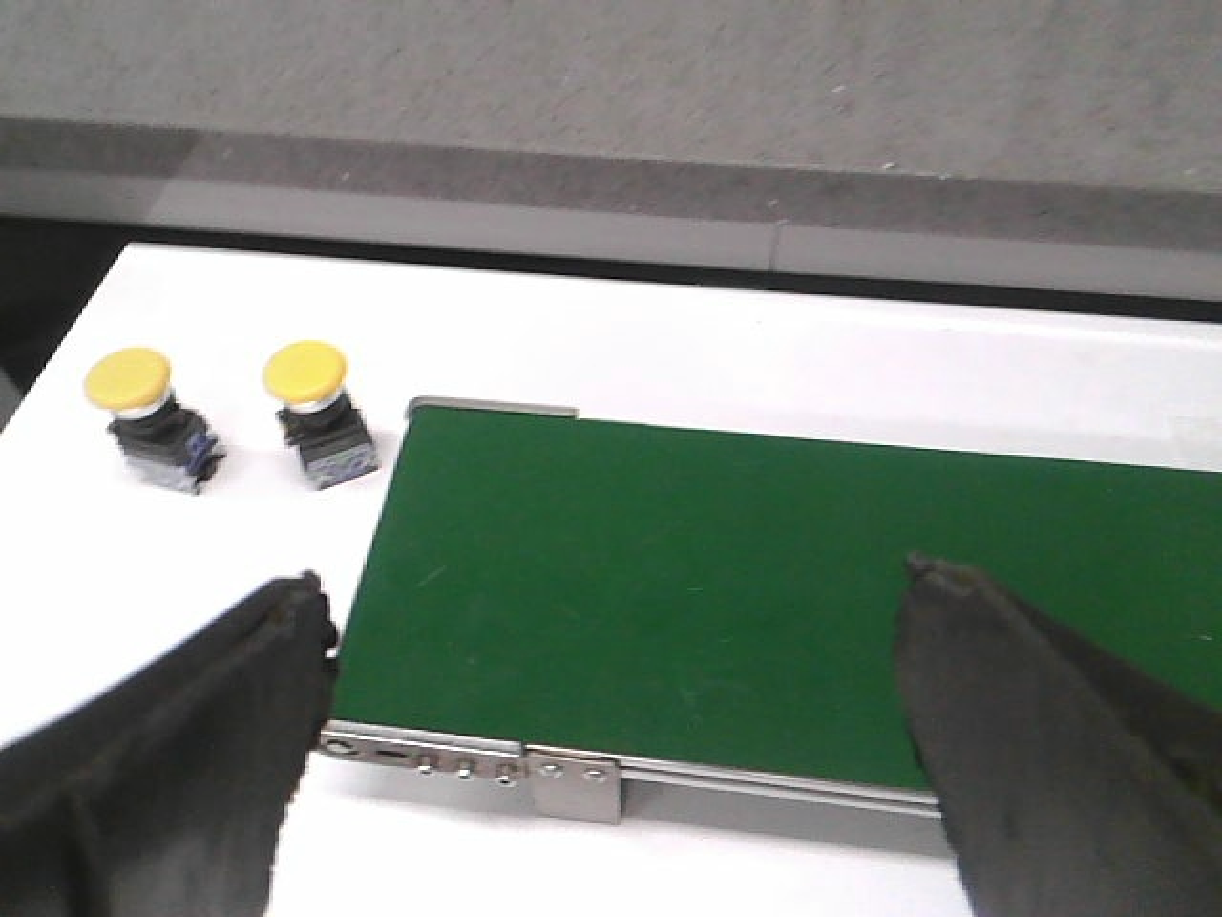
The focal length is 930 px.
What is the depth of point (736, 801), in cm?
38.6
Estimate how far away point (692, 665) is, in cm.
35.1
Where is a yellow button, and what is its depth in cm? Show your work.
Location: (128, 381)
Edges: (86, 379), (168, 379)
Size in pixels = 168 - 86 = 82 px
Actual size ≈ 3.6 cm
Distance = focal length * actual size / size in pixels = 930 * 3.6 / 82 = 40.8 cm
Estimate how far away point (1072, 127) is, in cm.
51.9
